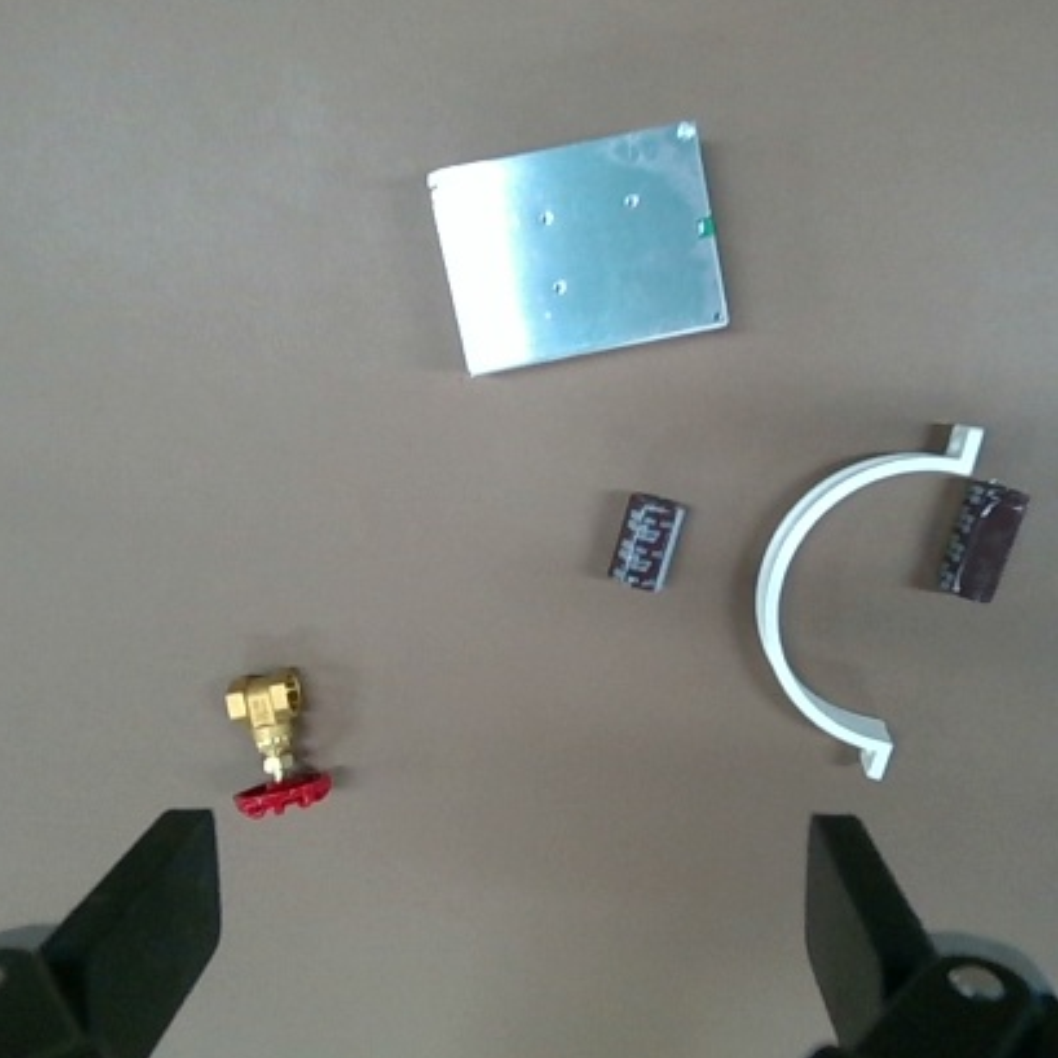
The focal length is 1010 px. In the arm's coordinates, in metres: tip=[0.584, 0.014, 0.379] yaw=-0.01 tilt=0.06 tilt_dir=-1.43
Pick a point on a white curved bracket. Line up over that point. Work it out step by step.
White curved bracket: pixel (862, 730)
Where the gripper would land: (549, 496)
Offset right in the image ≈ 0.168 m
Offset up in the image ≈ -0.131 m
Image right, in the arm's axes = (cos(yaw), sin(yaw)) = (cos(-0.01), sin(-0.01)) = (1.000, -0.010)
Image up, in the arm's axes = (-sin(yaw), cos(yaw)) = (0.010, 1.000)
Move = offset right × image right + offset up × image up = 0.168 × (1.000, -0.010) + (-0.131) × (0.010, 1.000) = (0.167, -0.133) m
Goal = tip + move = (0.584, 0.014) + (0.167, -0.133) = (0.751, -0.119) m
Distance to move = √(0.167² + (-0.133)²) = 0.213 m
Lined up already (within 0.02 m)? 0.213 ≥ 0.02, so no
